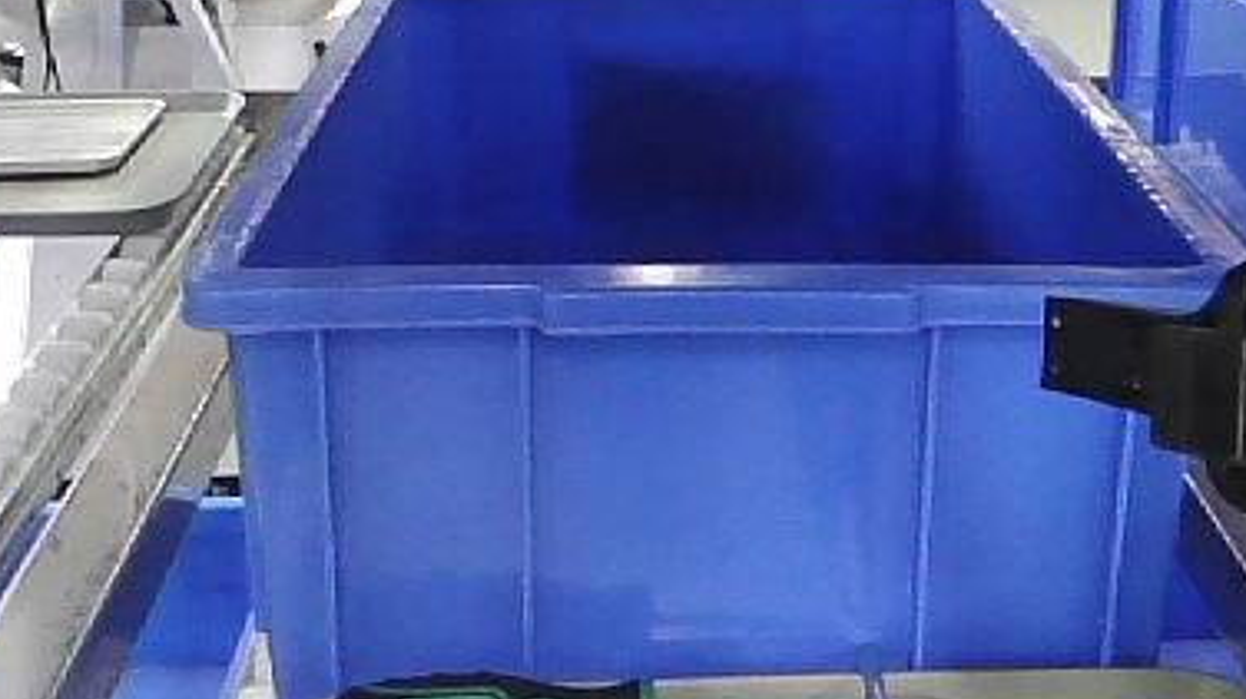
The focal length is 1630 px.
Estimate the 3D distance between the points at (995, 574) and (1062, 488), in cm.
4.0
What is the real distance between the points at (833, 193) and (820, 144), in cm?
3.2
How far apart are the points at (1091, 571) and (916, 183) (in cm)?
43.7
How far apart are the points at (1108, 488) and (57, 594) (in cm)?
39.2
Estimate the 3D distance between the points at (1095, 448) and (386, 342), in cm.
24.3
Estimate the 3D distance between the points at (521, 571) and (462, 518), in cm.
2.8
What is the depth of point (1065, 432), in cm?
55.8
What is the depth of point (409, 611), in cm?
57.2
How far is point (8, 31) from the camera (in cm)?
163.6
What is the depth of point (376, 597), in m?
0.569
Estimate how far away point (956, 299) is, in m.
0.524
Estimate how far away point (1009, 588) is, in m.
0.576
